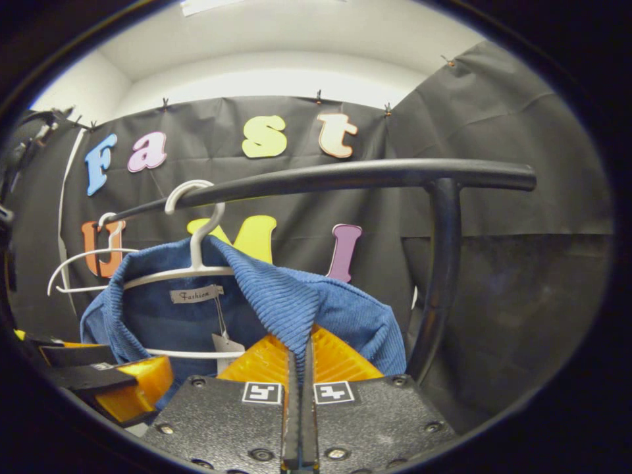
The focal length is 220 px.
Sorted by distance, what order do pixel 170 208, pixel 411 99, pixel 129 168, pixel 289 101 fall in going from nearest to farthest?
1. pixel 170 208
2. pixel 129 168
3. pixel 411 99
4. pixel 289 101

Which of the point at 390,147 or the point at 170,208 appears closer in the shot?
the point at 170,208

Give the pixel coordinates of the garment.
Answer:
(336, 309)

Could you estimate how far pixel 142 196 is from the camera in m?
0.611

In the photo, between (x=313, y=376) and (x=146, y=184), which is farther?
(x=146, y=184)

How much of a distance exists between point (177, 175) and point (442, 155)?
1.023m

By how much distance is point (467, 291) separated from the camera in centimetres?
52.0

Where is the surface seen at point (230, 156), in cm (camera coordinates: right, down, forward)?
(-34.7, -38.5, 76.2)

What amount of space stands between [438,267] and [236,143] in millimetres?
905

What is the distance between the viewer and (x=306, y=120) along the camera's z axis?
834 mm

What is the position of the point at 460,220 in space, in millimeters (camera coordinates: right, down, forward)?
(88, -12, 105)

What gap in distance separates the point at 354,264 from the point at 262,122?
0.813 meters

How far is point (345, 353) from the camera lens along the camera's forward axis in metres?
0.096

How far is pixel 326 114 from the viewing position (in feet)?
2.793

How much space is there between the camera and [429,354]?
110 mm

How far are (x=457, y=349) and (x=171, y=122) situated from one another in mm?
1548

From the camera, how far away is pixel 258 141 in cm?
78.2

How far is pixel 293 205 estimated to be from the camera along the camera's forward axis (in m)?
0.803
